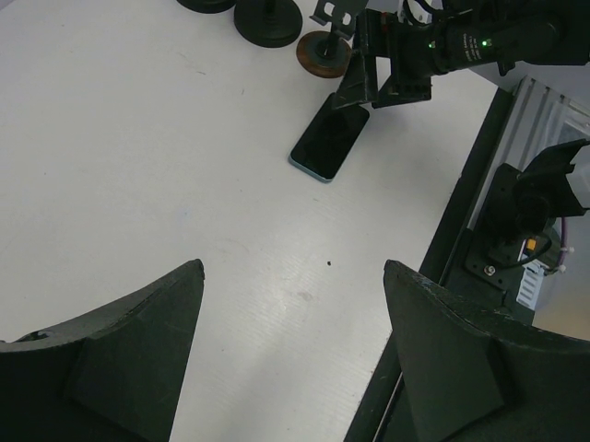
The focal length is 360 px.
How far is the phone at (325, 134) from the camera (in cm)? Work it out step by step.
Real size: about 7.0 cm
Opposite edges: (309, 125), (350, 149)
Apparent size = sqrt((350 - 309)^2 + (149 - 125)^2) = 48 px
Distance from the camera = focal length * real size / apparent size = 360 * 7.0 / 48 = 52.5 cm
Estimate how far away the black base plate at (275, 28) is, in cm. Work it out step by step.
Real size: about 10.7 cm
Opposite edges: (235, 23), (301, 23)
Apparent size = 301 - 235 = 66 px
Distance from the camera = focal length * real size / apparent size = 360 * 10.7 / 66 = 58.4 cm
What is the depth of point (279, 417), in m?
0.40
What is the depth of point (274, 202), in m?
0.48
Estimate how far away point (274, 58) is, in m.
0.56
